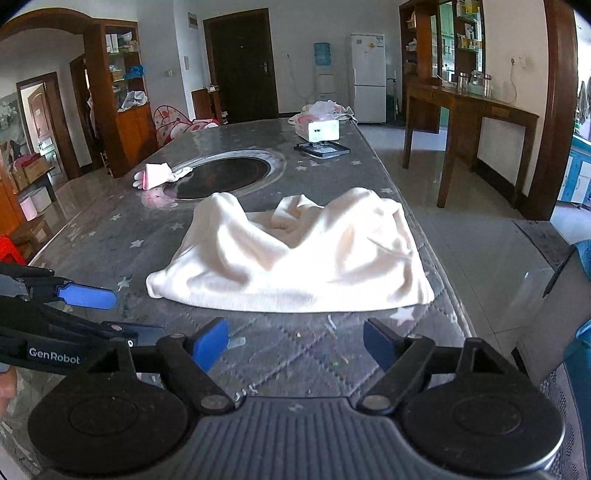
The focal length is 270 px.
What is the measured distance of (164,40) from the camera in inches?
99.96

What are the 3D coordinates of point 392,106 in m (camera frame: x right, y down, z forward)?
(1.482, -2.281, 3.561)

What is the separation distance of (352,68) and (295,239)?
403.4cm

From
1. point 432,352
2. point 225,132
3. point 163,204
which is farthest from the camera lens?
point 225,132

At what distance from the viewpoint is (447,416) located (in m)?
0.045

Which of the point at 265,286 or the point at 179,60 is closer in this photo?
the point at 265,286

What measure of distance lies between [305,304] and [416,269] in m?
0.106

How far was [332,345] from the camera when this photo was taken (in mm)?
215

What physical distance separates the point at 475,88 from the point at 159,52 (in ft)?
12.313

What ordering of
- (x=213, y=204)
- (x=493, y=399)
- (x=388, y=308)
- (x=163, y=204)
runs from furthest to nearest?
(x=163, y=204), (x=213, y=204), (x=388, y=308), (x=493, y=399)

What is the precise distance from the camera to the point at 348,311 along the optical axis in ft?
0.769

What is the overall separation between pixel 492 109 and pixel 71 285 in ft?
6.493

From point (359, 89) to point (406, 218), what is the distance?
151.82 inches

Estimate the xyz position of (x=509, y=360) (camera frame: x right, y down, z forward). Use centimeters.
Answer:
(85.2, 41.4, 78.0)

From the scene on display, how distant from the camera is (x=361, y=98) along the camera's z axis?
11.194 ft

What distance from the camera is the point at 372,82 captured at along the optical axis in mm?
3251

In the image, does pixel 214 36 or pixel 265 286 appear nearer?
pixel 265 286

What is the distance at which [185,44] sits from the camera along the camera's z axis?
9.161ft

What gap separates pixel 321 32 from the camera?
3161 mm

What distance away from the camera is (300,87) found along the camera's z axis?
377.0 centimetres

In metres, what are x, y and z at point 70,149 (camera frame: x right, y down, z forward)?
(-3.853, -1.818, 3.260)

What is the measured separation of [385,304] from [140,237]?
0.357 m
